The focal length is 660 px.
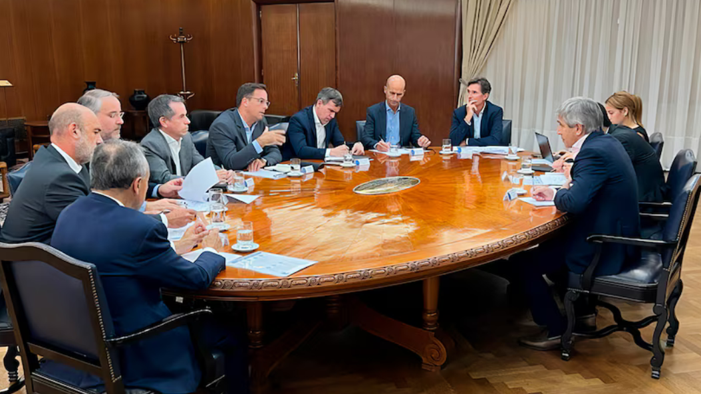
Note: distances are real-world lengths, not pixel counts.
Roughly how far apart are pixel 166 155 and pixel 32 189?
1396 mm

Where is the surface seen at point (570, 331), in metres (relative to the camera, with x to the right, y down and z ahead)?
(1.15, 0.70, 3.40)

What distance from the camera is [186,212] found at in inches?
122

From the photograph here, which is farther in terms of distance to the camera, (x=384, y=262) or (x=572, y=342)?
(x=572, y=342)

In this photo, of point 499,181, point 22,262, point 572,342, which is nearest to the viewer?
point 22,262

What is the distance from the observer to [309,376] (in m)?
3.27

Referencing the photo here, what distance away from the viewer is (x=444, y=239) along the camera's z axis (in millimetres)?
2911

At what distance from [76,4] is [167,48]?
5.60 ft

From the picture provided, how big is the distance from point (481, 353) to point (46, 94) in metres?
8.80

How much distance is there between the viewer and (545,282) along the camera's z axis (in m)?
3.57

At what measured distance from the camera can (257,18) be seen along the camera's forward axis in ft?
36.5

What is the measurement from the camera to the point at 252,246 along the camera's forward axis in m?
2.74

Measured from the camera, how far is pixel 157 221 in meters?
2.25

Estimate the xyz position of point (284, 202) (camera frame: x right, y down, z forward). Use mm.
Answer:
(-360, 29, 3641)

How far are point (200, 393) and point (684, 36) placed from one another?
8.05 m

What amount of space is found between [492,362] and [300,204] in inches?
51.6

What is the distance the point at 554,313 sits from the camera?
140 inches

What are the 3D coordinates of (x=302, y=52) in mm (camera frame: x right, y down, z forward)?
(-796, -2389, 10949)

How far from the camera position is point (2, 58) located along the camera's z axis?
9.56 metres

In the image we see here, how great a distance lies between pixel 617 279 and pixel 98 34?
9612 millimetres

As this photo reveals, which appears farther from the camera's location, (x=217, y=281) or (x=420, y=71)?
(x=420, y=71)

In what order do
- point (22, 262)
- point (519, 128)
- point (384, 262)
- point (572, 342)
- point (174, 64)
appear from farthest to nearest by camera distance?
point (174, 64) → point (519, 128) → point (572, 342) → point (384, 262) → point (22, 262)

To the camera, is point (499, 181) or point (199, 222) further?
point (499, 181)
